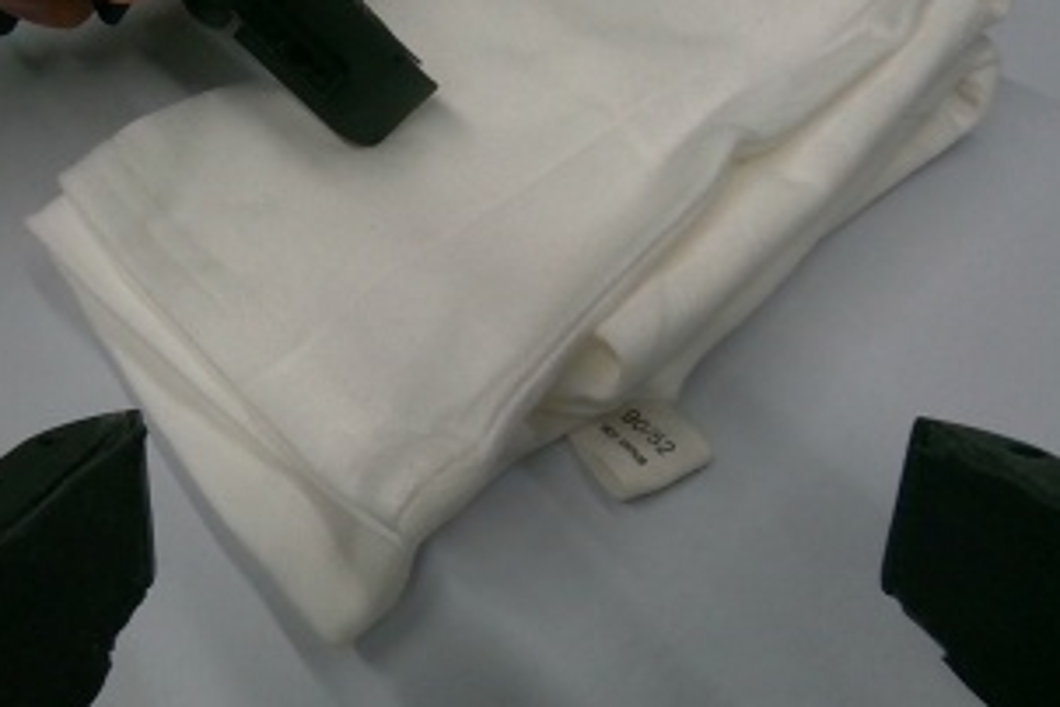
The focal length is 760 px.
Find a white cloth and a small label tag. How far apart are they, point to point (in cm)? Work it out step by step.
White cloth: at (376, 313), depth ≈ 15.4 cm
Small label tag: at (638, 446), depth ≈ 15.2 cm
Offset across the image ≈ 5.9 cm
Depth offset = 15.4 − 15.2 = 0.2 cm
Distance = √(offset across the image² + depth offset²) = √(5.9² + 0.2²) = 5.9 cm
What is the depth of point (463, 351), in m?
0.143
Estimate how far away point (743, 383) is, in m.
0.162
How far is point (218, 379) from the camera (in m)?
0.156
